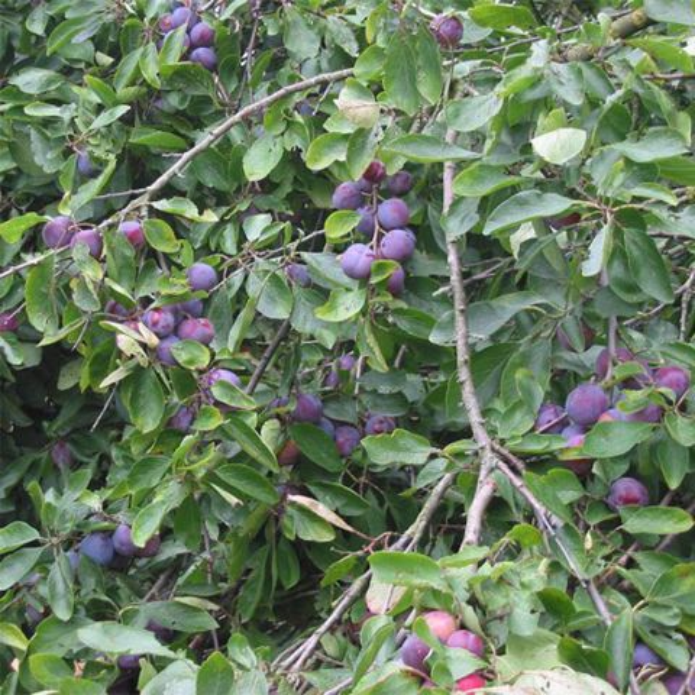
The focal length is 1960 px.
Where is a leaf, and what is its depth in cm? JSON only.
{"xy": [427, 149], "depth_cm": 136.8}
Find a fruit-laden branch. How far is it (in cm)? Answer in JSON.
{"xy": [465, 374], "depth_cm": 134.7}
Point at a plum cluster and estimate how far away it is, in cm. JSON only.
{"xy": [378, 223], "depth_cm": 149.8}
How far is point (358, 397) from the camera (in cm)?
160.0
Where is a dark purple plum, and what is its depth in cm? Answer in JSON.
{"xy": [587, 404], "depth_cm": 133.4}
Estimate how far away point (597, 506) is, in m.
1.312
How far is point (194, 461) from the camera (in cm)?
140.8
